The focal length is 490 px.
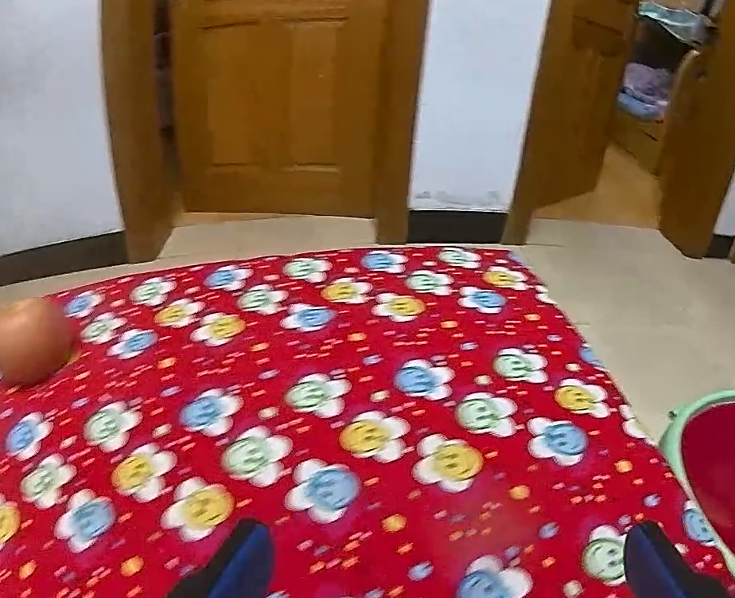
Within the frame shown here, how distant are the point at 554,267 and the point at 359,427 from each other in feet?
4.880

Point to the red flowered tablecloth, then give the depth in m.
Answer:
(332,470), 0.262 m

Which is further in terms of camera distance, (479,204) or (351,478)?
(479,204)

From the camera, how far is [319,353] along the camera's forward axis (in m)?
0.349

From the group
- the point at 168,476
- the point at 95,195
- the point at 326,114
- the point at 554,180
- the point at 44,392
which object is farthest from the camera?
the point at 554,180

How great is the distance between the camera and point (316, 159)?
174.1 centimetres

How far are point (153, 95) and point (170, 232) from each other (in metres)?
0.535

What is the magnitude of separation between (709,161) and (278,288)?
2.024 metres

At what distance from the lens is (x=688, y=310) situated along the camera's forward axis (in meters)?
1.446

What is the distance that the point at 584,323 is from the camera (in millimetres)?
1340

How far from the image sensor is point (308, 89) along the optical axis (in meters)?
1.607

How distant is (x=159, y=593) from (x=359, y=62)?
1.624 m

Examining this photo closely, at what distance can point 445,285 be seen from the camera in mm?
430

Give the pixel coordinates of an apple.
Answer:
(29, 341)

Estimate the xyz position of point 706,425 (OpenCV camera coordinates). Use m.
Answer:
(0.302, 0.104, 0.351)

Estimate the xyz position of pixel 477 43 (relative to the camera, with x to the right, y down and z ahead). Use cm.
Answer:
(29.1, -78.7, 131.5)

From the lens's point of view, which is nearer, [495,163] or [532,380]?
[532,380]

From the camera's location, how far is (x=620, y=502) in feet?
0.776

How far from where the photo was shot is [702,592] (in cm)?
6.2
